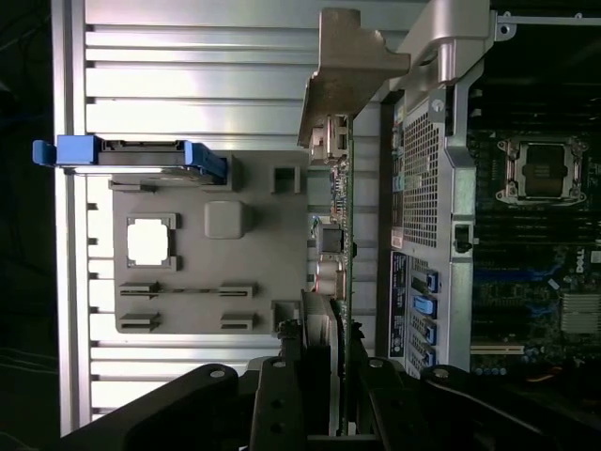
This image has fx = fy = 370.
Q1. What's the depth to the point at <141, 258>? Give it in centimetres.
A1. 40.3 centimetres.

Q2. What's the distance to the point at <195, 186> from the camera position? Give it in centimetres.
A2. 40.0 centimetres.

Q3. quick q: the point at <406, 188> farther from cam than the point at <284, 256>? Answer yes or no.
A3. No.

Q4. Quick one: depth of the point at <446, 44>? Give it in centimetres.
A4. 25.9 centimetres.

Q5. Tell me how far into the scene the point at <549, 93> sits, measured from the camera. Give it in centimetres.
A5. 39.9 centimetres.

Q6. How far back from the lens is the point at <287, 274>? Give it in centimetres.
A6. 42.3 centimetres.

